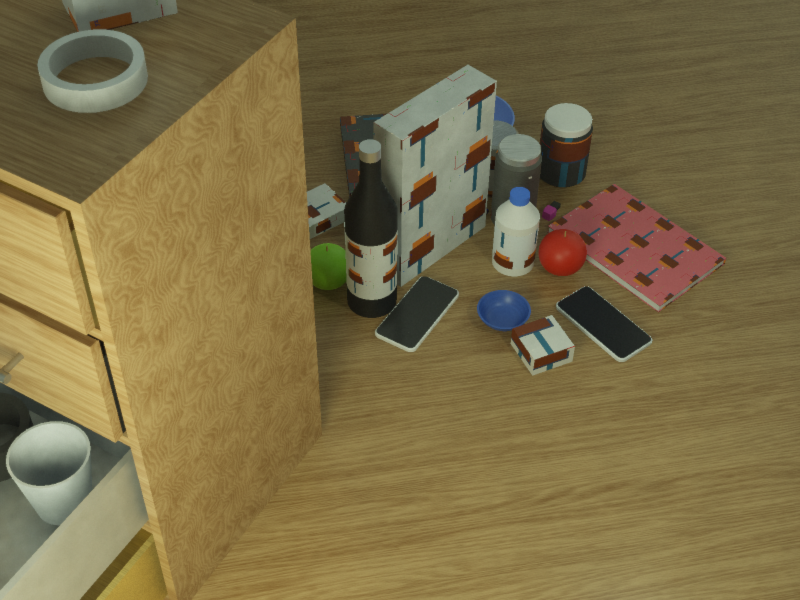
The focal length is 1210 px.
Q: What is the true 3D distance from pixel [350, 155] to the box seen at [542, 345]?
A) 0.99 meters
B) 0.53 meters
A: B) 0.53 meters
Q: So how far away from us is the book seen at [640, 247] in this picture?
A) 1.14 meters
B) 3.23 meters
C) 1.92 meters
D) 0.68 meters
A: C) 1.92 meters
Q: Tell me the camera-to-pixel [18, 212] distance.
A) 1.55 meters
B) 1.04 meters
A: B) 1.04 meters
